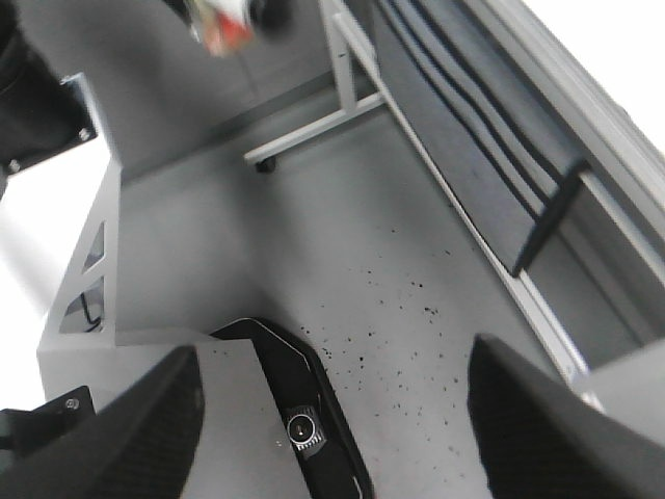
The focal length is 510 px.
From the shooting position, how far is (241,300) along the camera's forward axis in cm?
115.7

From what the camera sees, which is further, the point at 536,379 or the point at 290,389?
the point at 290,389

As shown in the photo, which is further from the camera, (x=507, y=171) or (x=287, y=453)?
(x=287, y=453)

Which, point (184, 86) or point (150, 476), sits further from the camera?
point (184, 86)

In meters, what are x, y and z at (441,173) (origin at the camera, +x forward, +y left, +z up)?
(0.746, -0.153, 0.096)

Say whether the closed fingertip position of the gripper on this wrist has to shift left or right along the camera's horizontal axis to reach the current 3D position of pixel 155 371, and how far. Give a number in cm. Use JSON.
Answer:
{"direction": "left", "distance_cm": 3.5}

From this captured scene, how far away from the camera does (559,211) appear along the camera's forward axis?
1.569 feet

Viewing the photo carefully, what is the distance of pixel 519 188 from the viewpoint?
51.9 centimetres

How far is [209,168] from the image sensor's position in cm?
130.3

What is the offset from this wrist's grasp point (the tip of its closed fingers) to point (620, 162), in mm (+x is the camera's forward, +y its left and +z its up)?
(195, -172, 78)

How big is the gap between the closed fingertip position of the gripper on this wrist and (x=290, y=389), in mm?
856

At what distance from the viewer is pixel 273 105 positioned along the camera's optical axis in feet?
4.098

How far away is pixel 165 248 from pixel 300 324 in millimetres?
391

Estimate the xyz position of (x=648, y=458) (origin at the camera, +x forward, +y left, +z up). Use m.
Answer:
(0.068, -0.042, -0.029)

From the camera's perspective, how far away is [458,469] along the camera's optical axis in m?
0.973

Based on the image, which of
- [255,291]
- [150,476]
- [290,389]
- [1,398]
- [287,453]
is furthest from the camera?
[255,291]

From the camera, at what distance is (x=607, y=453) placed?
0.228 ft

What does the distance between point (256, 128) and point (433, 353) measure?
2.293 feet

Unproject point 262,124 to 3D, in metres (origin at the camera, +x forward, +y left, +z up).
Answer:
(1.289, 0.188, 0.289)

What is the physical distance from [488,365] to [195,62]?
3.434 ft

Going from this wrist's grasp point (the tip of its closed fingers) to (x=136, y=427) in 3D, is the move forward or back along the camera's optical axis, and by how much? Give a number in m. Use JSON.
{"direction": "back", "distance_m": 0.038}

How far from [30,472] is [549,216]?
49.1 cm

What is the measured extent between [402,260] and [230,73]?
21.74 inches

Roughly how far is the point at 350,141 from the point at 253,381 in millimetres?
666

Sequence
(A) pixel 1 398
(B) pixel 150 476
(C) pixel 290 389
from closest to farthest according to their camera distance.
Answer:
(B) pixel 150 476, (A) pixel 1 398, (C) pixel 290 389

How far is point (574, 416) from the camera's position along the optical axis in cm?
8.0

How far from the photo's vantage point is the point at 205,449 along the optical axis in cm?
64.7
